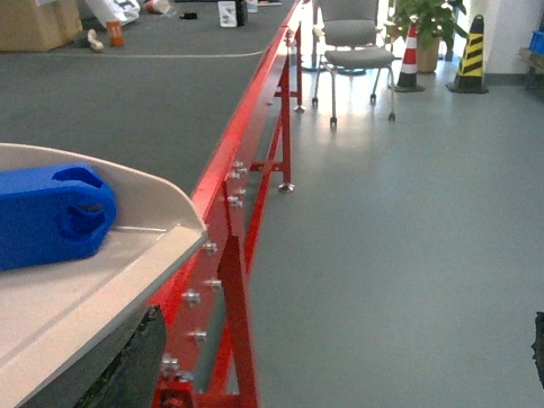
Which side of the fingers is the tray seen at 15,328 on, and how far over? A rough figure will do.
Close to 16 cm to the left.
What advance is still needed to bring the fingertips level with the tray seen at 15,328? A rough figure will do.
9 cm from the fingertips.
